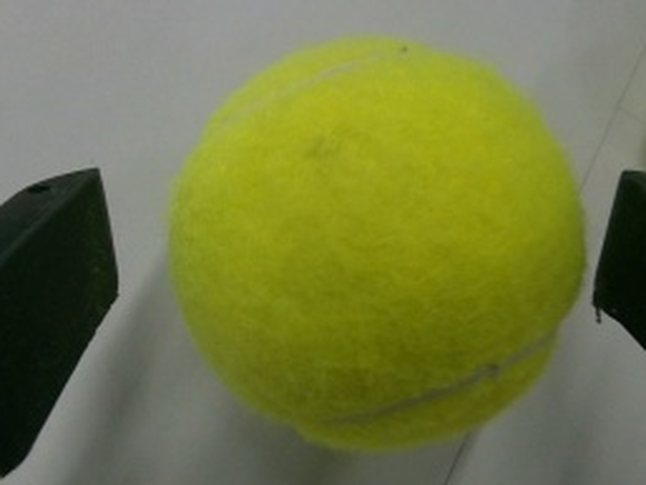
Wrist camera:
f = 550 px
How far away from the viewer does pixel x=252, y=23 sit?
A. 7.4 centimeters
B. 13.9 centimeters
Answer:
B.
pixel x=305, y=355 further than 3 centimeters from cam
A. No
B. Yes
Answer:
B.
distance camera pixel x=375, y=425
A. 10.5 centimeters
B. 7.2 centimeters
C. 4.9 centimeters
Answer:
B.
